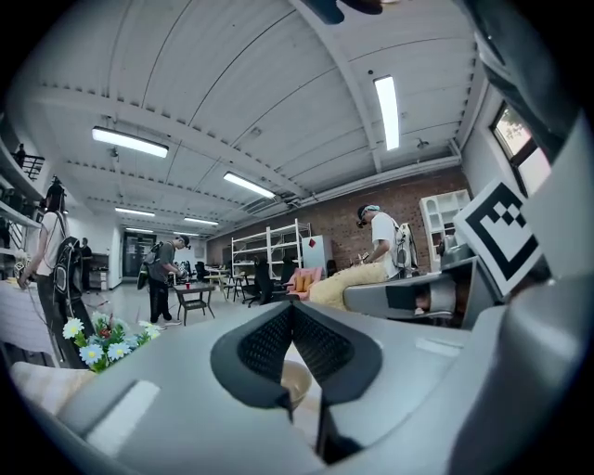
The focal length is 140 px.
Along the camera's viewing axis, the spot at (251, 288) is 11.0 feet out.
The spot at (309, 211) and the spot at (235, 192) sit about 6.9 feet from each other.
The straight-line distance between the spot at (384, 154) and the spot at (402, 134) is 1.8 feet.
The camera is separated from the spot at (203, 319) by 6.9 feet.
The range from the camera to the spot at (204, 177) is 8.8 feet.
